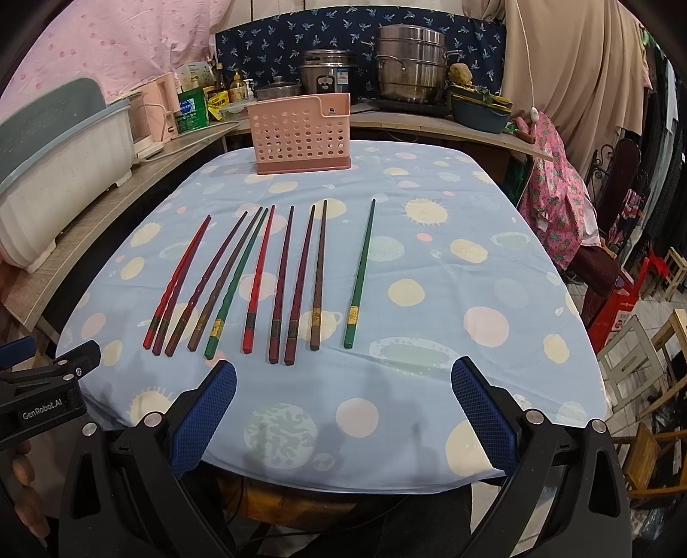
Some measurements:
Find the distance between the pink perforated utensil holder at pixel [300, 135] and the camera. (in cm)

approximately 41.1 centimetres

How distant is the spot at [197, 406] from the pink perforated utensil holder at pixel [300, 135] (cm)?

approximately 45.9 centimetres

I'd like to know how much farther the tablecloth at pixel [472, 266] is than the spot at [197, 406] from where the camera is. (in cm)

approximately 19.5 centimetres

